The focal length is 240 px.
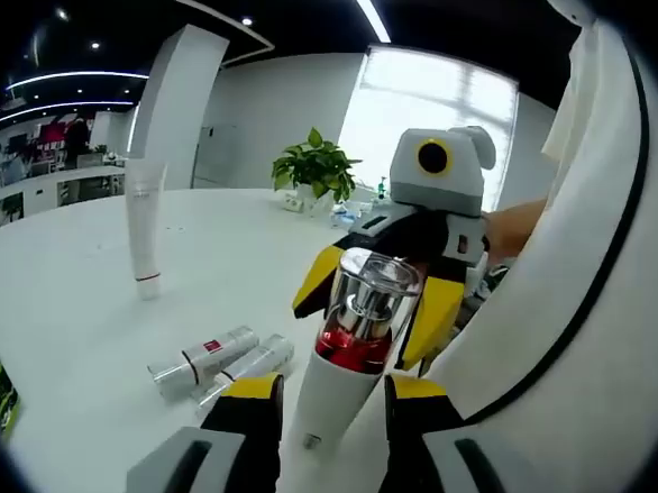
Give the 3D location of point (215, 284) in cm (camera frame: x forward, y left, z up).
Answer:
(34.4, 18.1, -5.8)

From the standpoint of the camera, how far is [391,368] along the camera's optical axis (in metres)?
0.26

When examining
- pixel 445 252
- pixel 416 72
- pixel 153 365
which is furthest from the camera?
pixel 416 72

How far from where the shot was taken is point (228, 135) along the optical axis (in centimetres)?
292.7

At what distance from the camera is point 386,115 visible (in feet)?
7.18

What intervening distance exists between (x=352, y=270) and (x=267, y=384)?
6.3cm

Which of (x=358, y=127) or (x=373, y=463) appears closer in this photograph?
(x=373, y=463)

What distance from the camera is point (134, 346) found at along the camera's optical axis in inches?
6.97

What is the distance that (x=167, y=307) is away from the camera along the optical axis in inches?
10.18

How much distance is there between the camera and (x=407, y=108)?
2.09 m

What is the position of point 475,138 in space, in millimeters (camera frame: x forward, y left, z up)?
(151, -117, 90)

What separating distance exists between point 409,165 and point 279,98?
10.238 ft

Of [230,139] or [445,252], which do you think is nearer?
[445,252]

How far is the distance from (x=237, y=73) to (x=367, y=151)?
2.52 metres

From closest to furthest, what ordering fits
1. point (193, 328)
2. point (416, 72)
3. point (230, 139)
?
point (193, 328), point (416, 72), point (230, 139)

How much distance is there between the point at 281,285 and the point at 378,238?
10.78 inches

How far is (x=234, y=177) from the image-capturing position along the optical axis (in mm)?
3030

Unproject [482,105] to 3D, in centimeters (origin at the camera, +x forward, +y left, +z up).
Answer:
(176.6, -157.3, 152.2)

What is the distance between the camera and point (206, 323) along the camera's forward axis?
25.7 cm

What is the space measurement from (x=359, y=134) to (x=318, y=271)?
8.335ft

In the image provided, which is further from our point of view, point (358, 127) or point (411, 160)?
point (358, 127)

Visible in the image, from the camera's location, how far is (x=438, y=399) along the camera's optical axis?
7.4 centimetres

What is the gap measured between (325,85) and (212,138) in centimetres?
180.0
